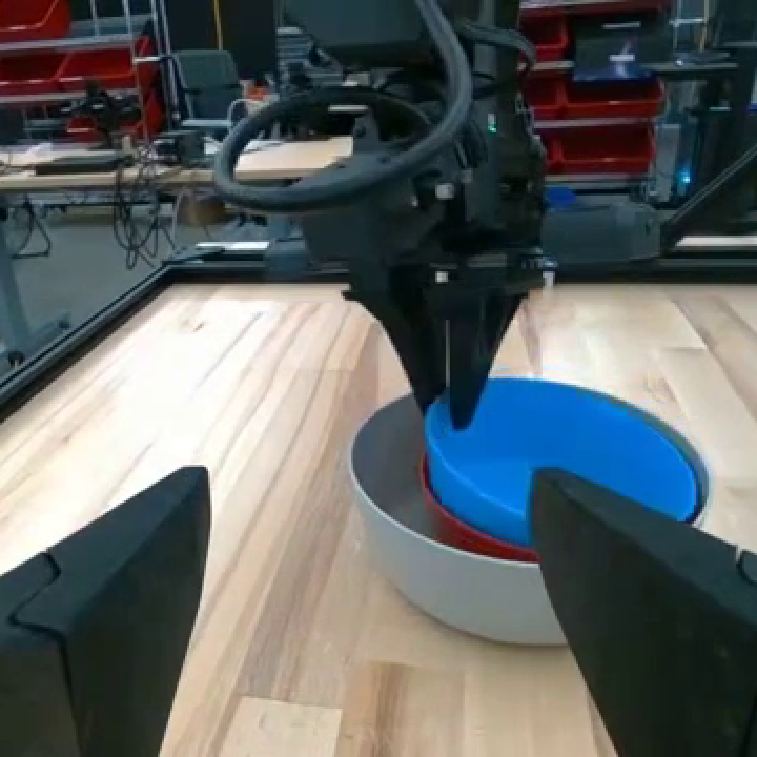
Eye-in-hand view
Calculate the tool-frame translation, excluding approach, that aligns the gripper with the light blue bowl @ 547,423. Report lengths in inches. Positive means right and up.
4.3, -3.2
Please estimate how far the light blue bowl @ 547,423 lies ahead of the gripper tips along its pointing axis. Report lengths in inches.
8.8
